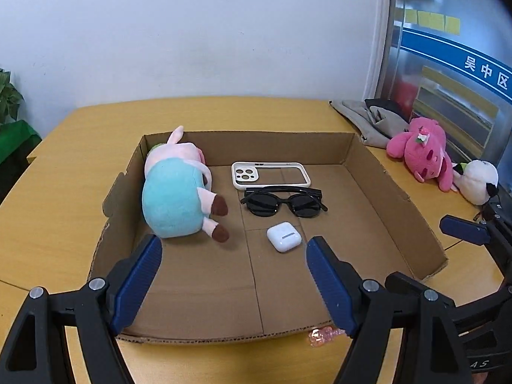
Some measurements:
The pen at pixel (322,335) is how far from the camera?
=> It's 19.9cm away.
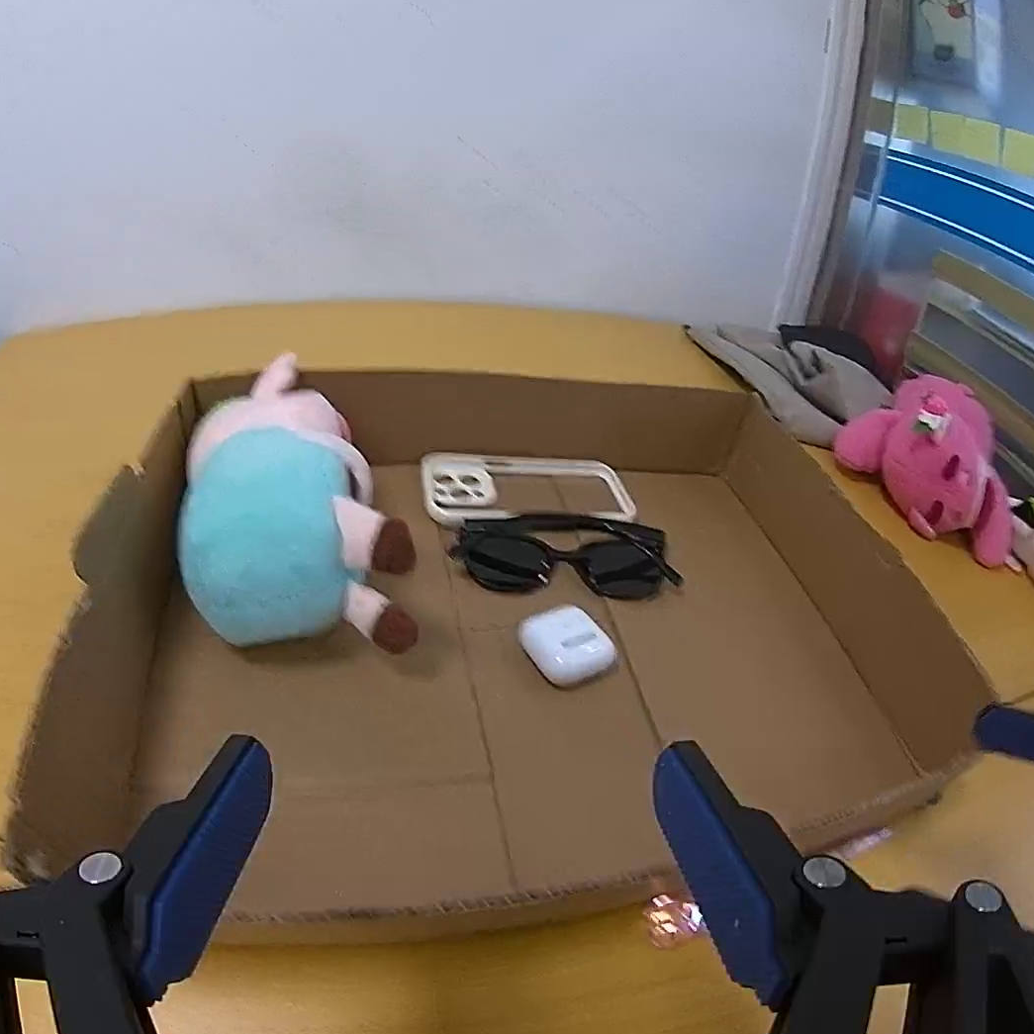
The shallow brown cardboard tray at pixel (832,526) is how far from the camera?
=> It's 35.2cm away.
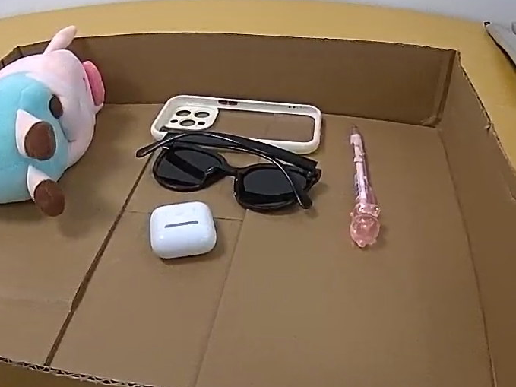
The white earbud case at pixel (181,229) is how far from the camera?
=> It's 31.5cm away.
